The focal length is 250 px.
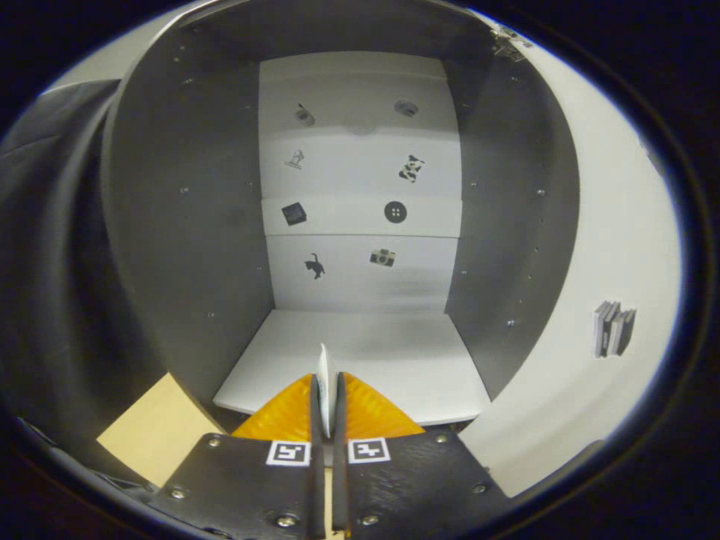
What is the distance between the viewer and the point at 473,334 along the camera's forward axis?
32.1cm

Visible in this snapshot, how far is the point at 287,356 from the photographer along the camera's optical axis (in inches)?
12.32

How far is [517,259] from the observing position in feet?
0.75

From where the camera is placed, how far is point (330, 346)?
34.1 centimetres

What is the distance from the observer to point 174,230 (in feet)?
0.59

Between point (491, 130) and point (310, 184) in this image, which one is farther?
point (310, 184)

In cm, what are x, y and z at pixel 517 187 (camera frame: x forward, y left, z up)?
(21.2, -17.4, 10.3)

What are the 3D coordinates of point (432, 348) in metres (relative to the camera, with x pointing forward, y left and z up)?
(0.341, -0.111, -0.132)

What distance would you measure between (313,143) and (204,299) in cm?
32.7

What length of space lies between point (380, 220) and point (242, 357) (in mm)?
326

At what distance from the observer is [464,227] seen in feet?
1.25

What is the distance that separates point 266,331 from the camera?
366 millimetres

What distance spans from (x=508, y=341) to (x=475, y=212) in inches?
8.49

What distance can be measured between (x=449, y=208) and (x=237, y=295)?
1.223 ft

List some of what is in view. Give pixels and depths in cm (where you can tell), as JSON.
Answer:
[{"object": "cabinet", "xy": [180, 225], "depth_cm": 18.9}, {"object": "white floor", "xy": [397, 360], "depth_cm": 31.5}, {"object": "hinge", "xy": [507, 41]}]

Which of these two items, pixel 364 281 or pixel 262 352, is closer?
pixel 262 352

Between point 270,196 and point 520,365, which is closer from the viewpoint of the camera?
point 520,365

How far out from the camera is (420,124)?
1.133ft
